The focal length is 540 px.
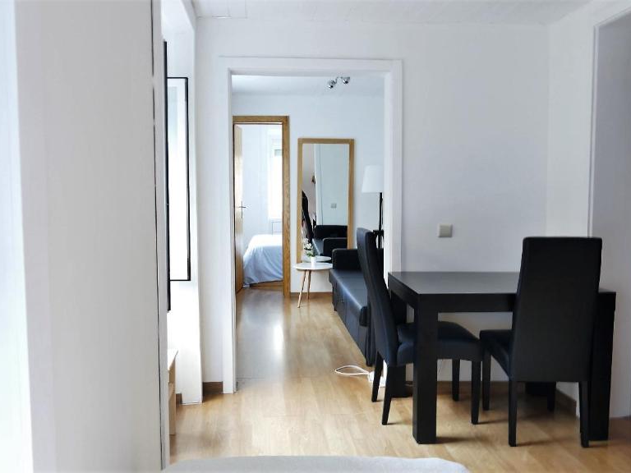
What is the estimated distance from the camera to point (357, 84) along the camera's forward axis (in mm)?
5917

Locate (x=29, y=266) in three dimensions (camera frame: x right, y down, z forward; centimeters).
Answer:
(-34, 4, 62)

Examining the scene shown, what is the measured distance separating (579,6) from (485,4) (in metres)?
0.56

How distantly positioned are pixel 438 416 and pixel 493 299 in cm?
84

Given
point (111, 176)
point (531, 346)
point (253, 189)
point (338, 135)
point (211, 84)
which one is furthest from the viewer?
point (253, 189)

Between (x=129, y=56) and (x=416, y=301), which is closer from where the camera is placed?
(x=129, y=56)

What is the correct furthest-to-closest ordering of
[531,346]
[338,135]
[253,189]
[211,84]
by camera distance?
[253,189] > [338,135] > [211,84] > [531,346]

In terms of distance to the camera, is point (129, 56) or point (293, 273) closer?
point (129, 56)

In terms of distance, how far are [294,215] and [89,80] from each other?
5.92 meters

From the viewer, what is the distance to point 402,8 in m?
3.25

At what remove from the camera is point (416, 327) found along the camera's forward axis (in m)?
2.82

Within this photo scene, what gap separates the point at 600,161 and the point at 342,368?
2202 mm

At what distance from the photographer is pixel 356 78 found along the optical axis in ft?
18.6

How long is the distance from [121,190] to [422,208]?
109 inches

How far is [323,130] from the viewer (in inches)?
264

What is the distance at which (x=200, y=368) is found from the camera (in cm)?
333

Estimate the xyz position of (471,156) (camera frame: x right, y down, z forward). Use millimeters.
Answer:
(1032, -532, 3619)

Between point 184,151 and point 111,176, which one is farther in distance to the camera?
point 184,151

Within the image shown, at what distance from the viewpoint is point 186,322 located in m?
3.29

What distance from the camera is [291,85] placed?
19.4 feet

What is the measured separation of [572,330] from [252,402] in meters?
1.85

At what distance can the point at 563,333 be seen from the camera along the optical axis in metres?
2.72

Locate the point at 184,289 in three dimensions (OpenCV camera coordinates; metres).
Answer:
(-0.80, 0.33, 3.29)
